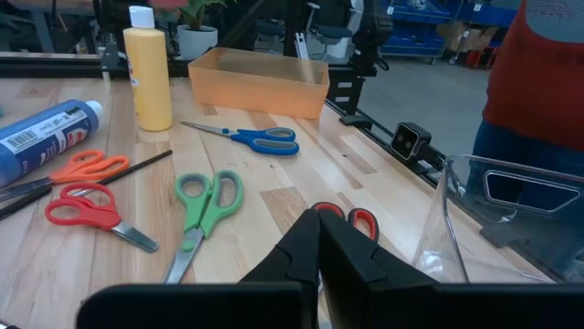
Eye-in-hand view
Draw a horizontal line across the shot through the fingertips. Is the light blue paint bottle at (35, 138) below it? No.
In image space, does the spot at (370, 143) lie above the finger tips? Yes.
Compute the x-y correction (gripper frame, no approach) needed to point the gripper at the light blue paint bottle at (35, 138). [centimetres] 29.2 centimetres left, then 2.3 centimetres down.
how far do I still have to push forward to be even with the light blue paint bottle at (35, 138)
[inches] About 8.3 inches.
